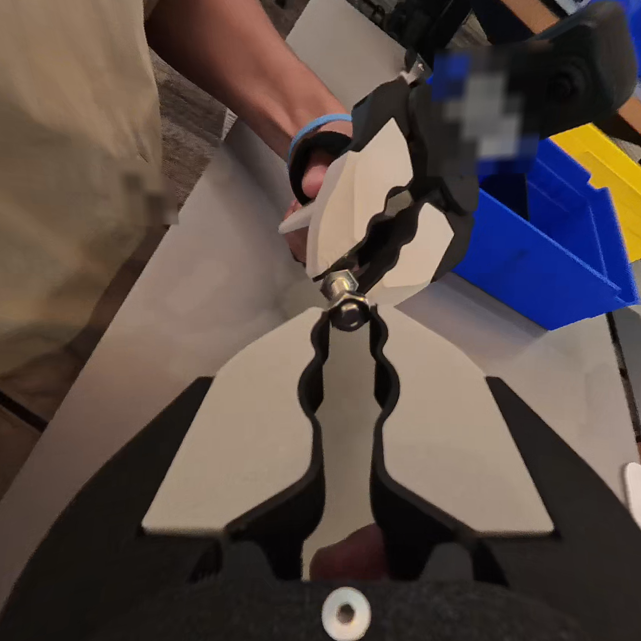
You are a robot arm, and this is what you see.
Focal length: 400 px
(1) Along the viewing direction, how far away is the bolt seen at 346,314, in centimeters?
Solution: 13.8 centimeters.
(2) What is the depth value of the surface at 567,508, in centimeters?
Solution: 6.1 centimeters.
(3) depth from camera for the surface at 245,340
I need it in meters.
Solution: 0.296 meters.
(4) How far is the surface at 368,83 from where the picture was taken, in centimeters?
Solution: 55.5 centimeters.
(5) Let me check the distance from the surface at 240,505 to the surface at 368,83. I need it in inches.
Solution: 23.9 inches.
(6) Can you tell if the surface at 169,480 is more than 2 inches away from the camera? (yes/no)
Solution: Yes.
